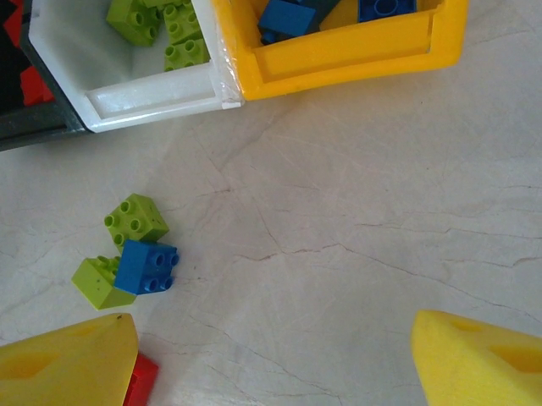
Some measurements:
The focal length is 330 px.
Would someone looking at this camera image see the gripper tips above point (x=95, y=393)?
Yes.
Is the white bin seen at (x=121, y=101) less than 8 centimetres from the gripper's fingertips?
No.
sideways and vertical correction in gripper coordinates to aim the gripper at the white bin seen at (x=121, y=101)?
Left 10.0 centimetres, up 3.6 centimetres.
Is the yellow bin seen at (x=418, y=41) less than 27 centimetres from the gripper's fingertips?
Yes.
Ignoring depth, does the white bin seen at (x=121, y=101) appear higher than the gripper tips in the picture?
Yes.
